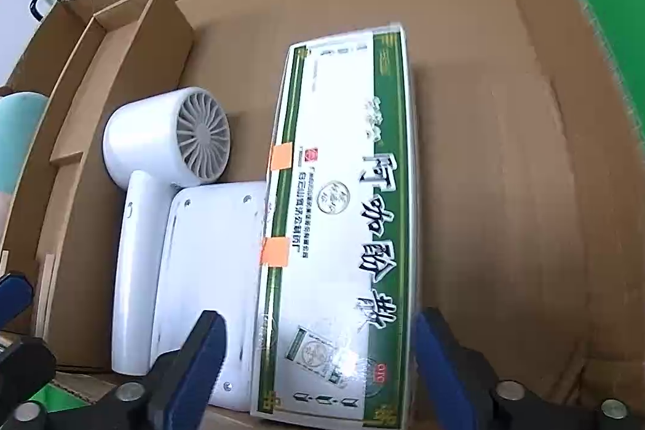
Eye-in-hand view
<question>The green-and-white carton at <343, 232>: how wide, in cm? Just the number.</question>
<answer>5.9</answer>
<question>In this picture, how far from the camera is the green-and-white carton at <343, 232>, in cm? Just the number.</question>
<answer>13.8</answer>
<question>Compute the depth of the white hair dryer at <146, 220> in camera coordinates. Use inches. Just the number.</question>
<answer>6.6</answer>
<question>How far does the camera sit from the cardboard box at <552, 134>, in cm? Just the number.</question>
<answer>15.6</answer>
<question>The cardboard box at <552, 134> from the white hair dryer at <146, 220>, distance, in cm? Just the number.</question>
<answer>20.2</answer>
